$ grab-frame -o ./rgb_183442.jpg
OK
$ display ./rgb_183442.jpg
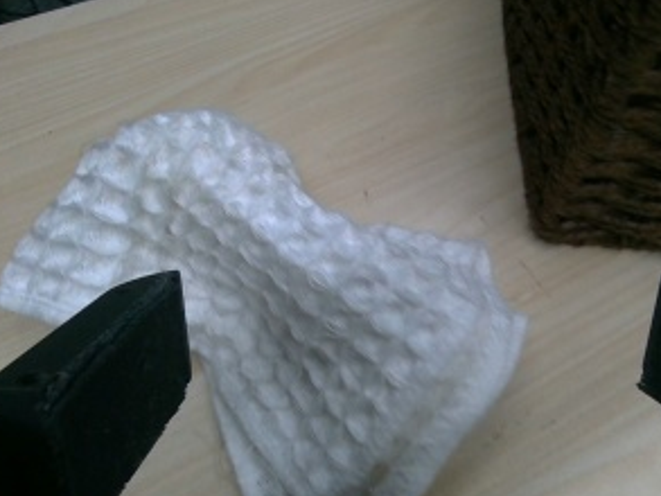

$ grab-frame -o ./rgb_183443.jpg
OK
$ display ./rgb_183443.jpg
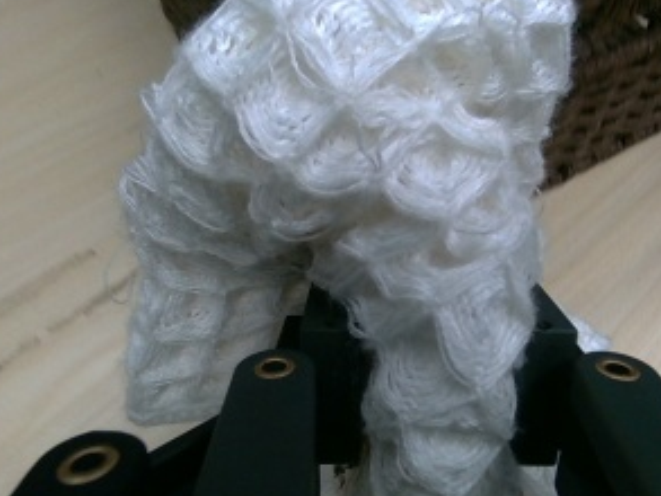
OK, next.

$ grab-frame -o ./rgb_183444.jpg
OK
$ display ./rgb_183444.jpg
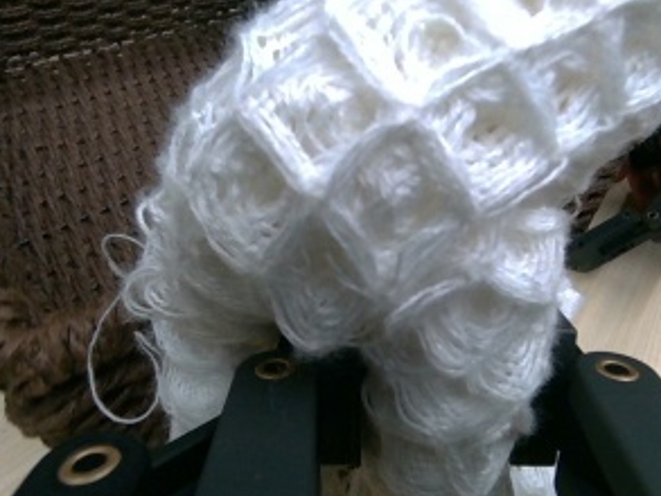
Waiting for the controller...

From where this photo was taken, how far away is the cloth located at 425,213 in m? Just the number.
0.06
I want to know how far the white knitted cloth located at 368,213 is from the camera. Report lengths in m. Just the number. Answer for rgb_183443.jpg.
0.07
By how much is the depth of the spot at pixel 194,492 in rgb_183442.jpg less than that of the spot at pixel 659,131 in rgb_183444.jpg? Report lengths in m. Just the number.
0.11
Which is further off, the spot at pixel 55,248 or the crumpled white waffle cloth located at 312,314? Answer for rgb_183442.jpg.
spot at pixel 55,248
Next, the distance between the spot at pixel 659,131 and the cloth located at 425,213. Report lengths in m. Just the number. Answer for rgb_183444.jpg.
0.28
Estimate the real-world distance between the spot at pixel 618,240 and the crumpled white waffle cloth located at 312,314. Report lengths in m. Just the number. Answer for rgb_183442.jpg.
0.13
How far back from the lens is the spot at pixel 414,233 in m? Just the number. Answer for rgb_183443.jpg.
0.07
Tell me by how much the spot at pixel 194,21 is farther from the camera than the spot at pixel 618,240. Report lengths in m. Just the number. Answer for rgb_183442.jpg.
0.10
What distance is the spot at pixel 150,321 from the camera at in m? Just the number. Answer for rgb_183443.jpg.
0.09
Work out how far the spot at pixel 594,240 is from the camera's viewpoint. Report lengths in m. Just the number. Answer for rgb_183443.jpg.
0.22
